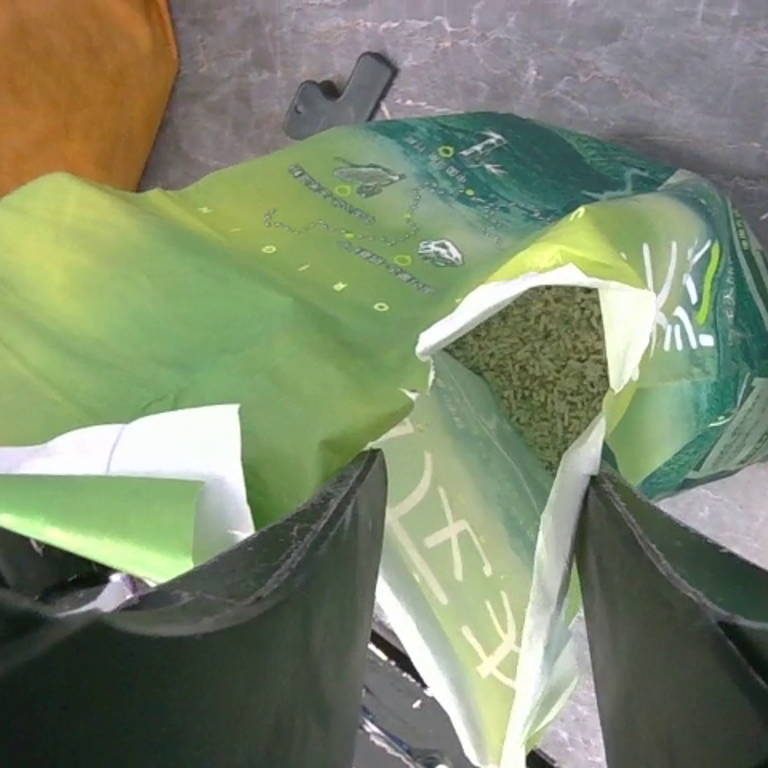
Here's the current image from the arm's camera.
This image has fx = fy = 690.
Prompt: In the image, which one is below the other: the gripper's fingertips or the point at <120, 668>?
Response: the point at <120, 668>

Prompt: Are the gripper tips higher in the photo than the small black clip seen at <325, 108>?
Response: no

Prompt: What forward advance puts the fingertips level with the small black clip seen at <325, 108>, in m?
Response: ~0.306m

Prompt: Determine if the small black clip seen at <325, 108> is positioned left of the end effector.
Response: yes

